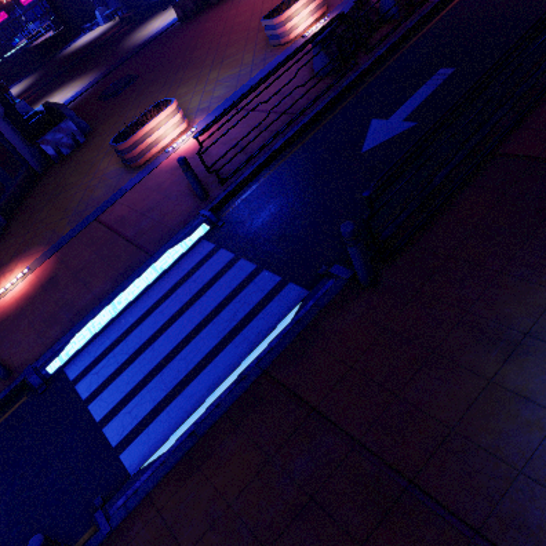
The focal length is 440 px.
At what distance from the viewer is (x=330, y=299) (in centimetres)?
649

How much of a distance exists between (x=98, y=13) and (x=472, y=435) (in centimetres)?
4146

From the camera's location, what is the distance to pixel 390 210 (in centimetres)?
764

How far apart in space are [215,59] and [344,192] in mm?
11270

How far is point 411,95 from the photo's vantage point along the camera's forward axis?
997cm

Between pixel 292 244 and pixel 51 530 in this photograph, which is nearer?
pixel 51 530

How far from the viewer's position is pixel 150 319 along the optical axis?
8193 millimetres

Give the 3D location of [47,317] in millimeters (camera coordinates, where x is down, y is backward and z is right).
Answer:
(1005, -9370, -4904)

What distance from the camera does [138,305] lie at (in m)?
8.67

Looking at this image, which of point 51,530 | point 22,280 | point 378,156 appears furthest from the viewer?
point 22,280

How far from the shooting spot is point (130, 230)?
34.7ft

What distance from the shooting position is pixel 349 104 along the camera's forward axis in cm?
1086

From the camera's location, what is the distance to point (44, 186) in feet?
50.8

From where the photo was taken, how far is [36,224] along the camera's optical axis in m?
13.4

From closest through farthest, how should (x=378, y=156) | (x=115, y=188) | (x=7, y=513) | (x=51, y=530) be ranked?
(x=51, y=530) → (x=7, y=513) → (x=378, y=156) → (x=115, y=188)

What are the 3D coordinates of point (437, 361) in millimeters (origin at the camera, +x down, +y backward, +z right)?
(1058, -5127, 1913)

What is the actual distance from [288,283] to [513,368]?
361cm

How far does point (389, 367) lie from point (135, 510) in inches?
144

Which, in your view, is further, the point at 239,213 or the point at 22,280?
the point at 22,280

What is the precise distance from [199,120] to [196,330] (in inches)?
327

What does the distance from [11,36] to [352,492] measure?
74697 mm

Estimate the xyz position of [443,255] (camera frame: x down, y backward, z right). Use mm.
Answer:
(-205, -6227, 2343)

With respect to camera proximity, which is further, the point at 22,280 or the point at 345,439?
the point at 22,280
